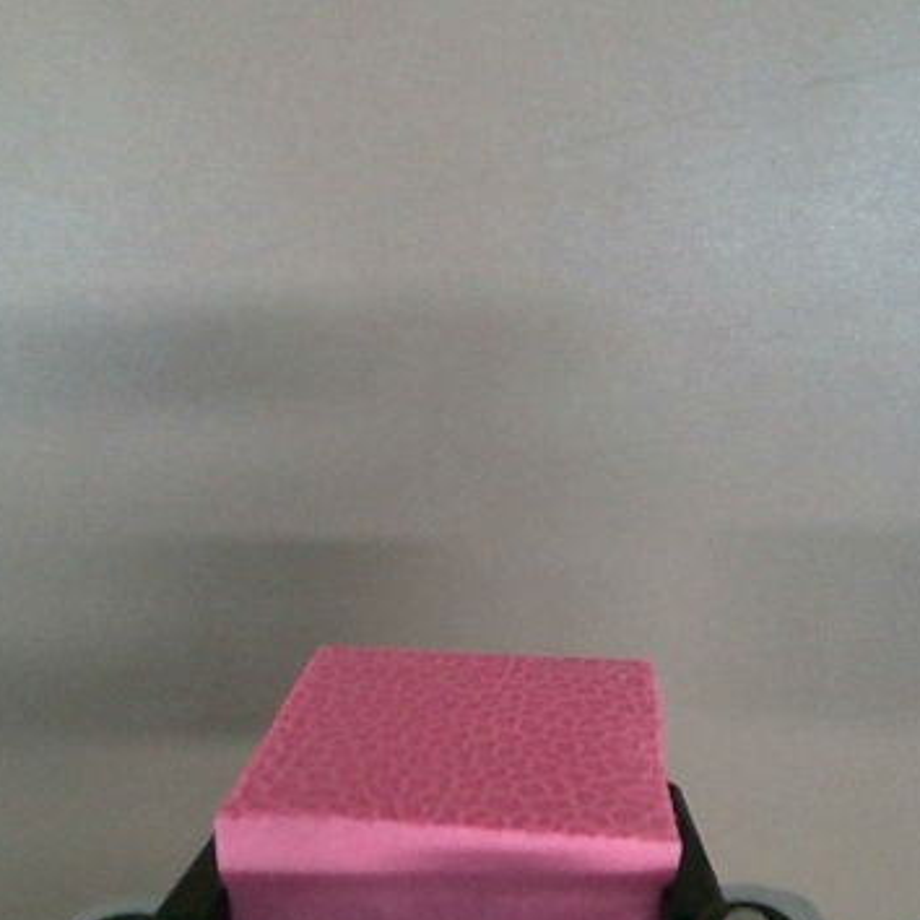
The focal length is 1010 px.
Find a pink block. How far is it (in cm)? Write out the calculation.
Location: (450, 838)
Edge pixels: (219, 862), (677, 862)
Span in the image = 677 - 219 = 458 px
Physical span ~ 5.7 cm
Distance = focal length * physical span / span in the image = 1010 * 5.7 / 458 = 12.6 cm
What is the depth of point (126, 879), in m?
0.350
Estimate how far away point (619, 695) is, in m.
0.165
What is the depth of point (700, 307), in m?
0.309
